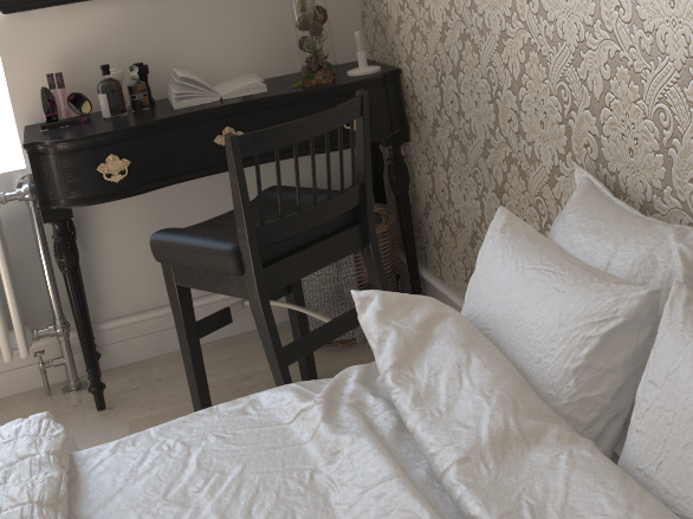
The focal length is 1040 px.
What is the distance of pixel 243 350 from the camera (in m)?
3.43

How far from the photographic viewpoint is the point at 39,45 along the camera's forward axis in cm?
316

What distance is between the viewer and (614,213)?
5.97 ft

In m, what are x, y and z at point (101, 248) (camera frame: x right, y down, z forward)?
(-0.77, -0.04, 3.38)

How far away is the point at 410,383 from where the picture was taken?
171cm

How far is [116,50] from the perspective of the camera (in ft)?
10.6

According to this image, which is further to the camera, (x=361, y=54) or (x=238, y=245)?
(x=361, y=54)

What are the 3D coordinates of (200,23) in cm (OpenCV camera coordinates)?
(-46, -75, 327)

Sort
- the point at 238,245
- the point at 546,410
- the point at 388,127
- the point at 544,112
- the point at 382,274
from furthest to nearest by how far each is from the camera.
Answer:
the point at 388,127, the point at 382,274, the point at 238,245, the point at 544,112, the point at 546,410

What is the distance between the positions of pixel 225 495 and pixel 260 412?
26 centimetres

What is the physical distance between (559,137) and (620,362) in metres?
0.77

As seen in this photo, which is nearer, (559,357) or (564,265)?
(559,357)

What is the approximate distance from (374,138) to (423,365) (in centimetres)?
145

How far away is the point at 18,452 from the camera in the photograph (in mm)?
1725

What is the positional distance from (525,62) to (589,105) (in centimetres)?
28

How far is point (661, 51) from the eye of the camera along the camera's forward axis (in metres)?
1.72

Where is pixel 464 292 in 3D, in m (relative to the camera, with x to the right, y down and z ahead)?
(0.34, 0.09, 3.07)

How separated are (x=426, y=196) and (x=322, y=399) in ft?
4.95

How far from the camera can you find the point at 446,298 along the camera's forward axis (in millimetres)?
3221

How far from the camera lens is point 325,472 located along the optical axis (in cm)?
163

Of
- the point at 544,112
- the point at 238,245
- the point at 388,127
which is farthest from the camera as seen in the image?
the point at 388,127

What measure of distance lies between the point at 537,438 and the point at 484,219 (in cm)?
134

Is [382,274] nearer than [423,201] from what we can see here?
Yes
